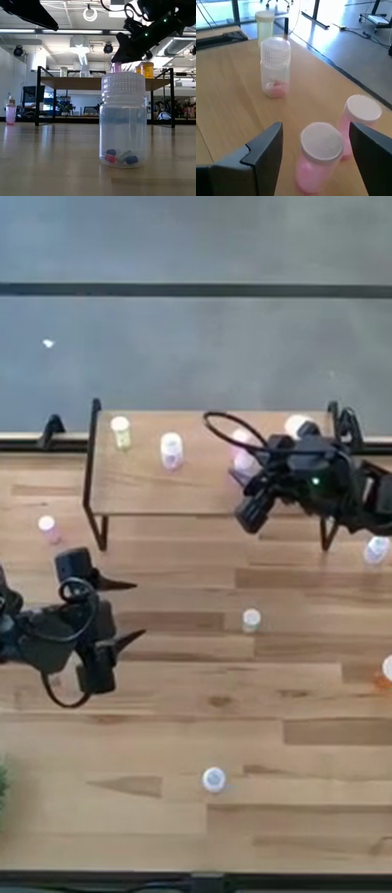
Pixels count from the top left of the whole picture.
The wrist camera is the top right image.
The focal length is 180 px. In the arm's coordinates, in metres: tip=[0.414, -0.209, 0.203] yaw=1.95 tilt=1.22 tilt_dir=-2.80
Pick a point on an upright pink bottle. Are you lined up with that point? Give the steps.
Upright pink bottle: at (319, 155)
Going straight down, the gripper lands at: (319, 131)
Gap right in the image ≈ -0.001 m
Gap up in the image ≈ -0.016 m
Image right, in the arm's axes = (cos(yaw), sin(yaw)) = (cos(1.95), sin(1.95)) = (-0.370, 0.929)
Image up, in the arm's axes = (-sin(yaw), cos(yaw)) = (-0.929, -0.370)
Move = gap right × image right + gap up × image up = -0.001 × (-0.370, 0.929) + (-0.016) × (-0.929, -0.370) = (0.015, 0.005) m
Target = tip + move = (0.414, -0.209) + (0.015, 0.005) = (0.429, -0.204) m
Distance to move = √(0.015² + 0.005²) = 0.016 m
Lined up (within 0.02 m)? 0.016 < 0.02, so yes
